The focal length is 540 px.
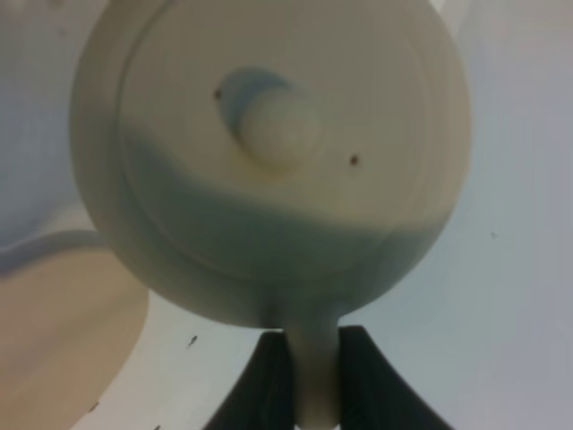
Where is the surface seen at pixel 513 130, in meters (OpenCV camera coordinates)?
(0.186, -0.071, 0.442)

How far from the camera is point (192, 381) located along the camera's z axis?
36.7cm

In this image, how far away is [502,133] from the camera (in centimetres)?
44.7

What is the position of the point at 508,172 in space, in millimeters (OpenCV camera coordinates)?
(186, -38, 452)

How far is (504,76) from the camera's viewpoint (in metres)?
0.44

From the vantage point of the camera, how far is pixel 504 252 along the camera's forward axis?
46.9cm

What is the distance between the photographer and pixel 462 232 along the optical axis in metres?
0.48

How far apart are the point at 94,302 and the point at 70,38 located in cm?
10.4

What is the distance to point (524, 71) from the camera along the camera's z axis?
426 millimetres

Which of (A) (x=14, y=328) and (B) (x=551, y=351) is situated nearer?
(A) (x=14, y=328)

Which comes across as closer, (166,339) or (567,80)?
(166,339)

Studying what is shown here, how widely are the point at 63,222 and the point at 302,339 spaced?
123mm

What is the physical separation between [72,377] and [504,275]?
37.2 cm

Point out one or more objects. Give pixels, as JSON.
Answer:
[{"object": "brown teapot", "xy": [269, 160]}]

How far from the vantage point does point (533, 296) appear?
0.46m

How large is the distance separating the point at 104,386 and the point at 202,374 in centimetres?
12.7

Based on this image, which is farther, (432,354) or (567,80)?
(432,354)

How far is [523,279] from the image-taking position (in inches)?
18.31
